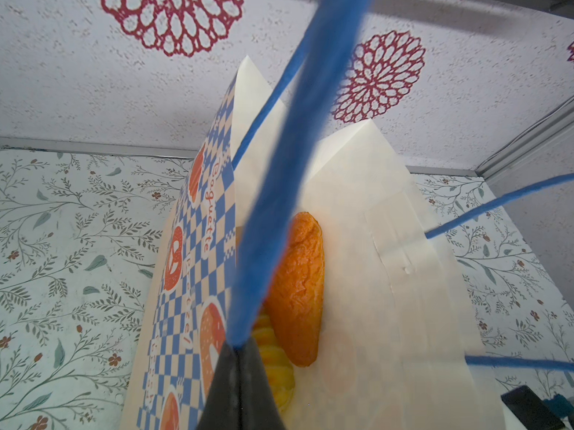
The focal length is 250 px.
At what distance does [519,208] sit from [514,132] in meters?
0.18

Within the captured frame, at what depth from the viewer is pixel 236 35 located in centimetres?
36.3

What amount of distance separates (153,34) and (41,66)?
0.608 ft

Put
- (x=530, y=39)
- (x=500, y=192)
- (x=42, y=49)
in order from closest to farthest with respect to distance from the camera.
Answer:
(x=42, y=49) < (x=530, y=39) < (x=500, y=192)

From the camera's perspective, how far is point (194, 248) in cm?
15.1

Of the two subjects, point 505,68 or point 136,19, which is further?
point 505,68

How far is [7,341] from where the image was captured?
0.25m

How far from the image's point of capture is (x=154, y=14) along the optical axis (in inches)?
12.22

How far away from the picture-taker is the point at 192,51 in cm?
36.2

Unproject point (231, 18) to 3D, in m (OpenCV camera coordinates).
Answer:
(-0.081, -0.266, 0.344)

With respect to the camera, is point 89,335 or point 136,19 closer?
point 89,335

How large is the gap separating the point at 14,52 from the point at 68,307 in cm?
36.0

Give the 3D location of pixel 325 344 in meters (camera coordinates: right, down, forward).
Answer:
(0.036, 0.123, 0.261)

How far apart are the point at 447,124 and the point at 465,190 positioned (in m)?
0.16

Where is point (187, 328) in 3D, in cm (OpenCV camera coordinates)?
(-5.7, 6.0, 13.2)

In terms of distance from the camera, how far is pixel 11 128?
0.37 m

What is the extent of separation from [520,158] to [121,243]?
930 millimetres

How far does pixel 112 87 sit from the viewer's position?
370mm

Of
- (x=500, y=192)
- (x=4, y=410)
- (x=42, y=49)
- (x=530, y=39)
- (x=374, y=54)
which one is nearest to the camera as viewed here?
(x=4, y=410)

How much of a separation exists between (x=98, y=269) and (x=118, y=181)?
0.510 ft

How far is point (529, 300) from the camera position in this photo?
0.56 meters

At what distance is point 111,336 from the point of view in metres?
0.30

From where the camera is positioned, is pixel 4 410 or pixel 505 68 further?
pixel 505 68
